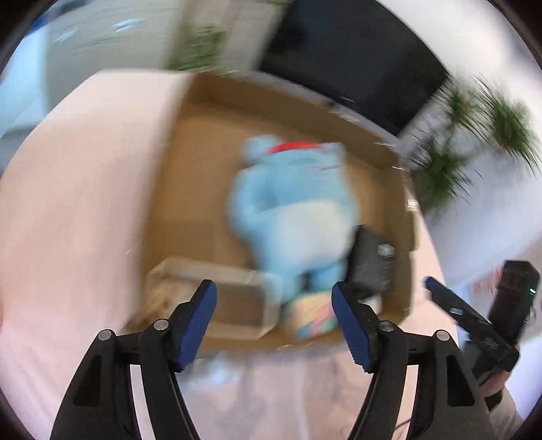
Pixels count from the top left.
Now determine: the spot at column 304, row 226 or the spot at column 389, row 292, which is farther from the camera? the spot at column 389, row 292
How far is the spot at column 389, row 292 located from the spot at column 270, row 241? 28.1 centimetres
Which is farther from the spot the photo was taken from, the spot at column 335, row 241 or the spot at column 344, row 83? the spot at column 344, row 83
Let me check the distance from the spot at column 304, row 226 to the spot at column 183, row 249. 14.8 centimetres
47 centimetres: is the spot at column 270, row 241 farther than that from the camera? no
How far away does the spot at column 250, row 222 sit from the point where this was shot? 24.0 centimetres
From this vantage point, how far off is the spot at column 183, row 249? 24.1 centimetres
